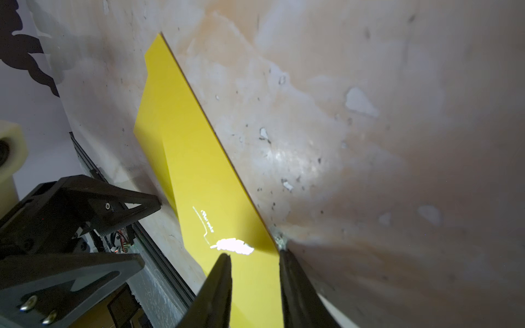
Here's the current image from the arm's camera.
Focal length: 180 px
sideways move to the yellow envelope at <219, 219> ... 2.6 centimetres left
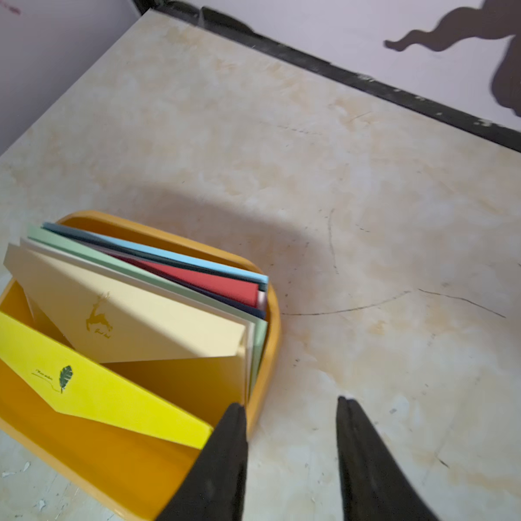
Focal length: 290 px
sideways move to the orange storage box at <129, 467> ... 11.5 centimetres left
